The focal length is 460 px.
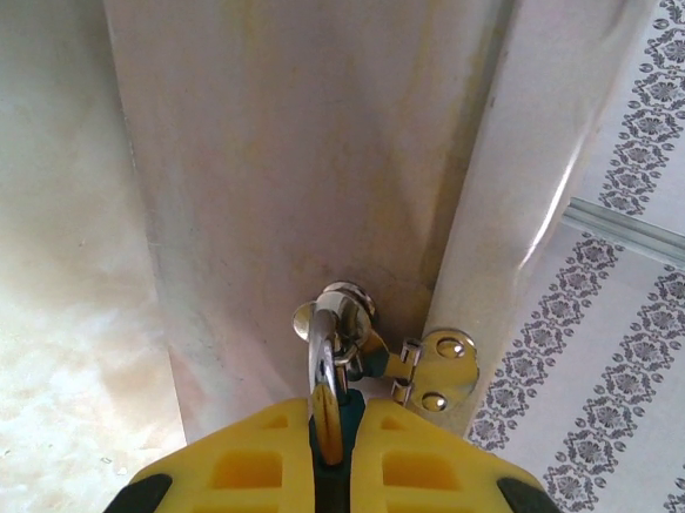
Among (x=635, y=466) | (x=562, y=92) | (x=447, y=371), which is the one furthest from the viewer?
(x=635, y=466)

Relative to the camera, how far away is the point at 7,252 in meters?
0.137

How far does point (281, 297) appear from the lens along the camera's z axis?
103 mm

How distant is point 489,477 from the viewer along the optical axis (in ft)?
0.211

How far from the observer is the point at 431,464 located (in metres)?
0.071

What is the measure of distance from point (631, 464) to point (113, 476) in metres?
0.702

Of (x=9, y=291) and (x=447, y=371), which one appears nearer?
(x=447, y=371)

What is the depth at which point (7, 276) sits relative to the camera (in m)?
0.140

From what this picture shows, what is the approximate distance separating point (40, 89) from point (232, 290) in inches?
3.17

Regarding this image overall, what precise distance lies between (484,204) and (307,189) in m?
0.033

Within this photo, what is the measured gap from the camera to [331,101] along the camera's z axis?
7.8 centimetres

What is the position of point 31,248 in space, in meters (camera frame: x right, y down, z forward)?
(-0.099, -0.003, 0.142)

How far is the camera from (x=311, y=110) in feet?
0.263

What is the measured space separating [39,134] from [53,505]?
0.165 m

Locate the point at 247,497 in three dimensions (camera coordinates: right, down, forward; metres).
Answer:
(-0.012, 0.031, 0.059)

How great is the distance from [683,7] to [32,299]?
642 mm

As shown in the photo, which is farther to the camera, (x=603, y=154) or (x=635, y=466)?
(x=603, y=154)

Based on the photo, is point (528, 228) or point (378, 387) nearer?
point (528, 228)

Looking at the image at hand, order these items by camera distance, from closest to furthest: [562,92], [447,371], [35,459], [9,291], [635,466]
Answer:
[562,92], [447,371], [9,291], [35,459], [635,466]

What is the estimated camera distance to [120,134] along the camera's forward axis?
149 mm

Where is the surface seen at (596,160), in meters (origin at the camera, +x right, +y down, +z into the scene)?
(0.401, -0.153, 0.738)

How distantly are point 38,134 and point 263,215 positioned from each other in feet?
0.274

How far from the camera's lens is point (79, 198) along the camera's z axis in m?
0.147
